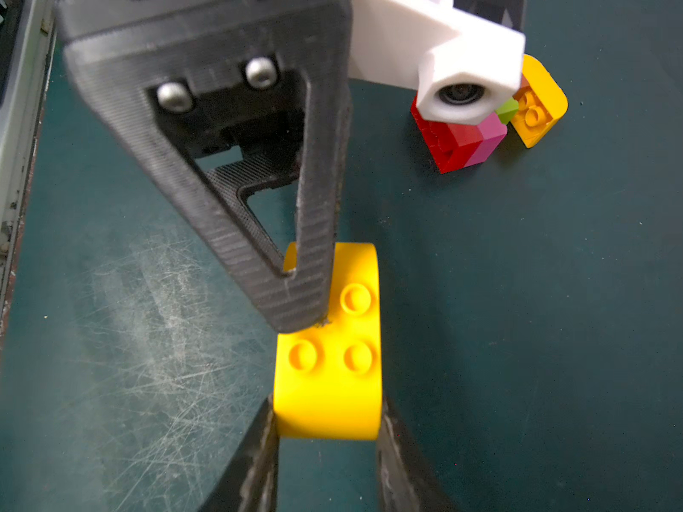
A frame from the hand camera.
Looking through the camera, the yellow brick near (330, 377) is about 9cm away.
